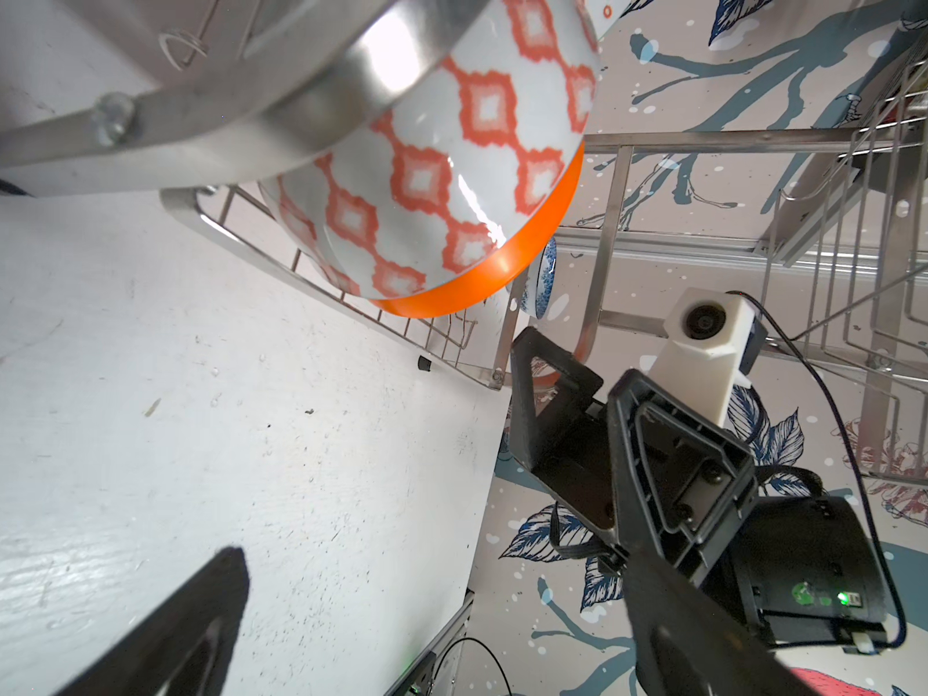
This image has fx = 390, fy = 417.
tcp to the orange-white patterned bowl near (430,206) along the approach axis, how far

Something like 38 mm.

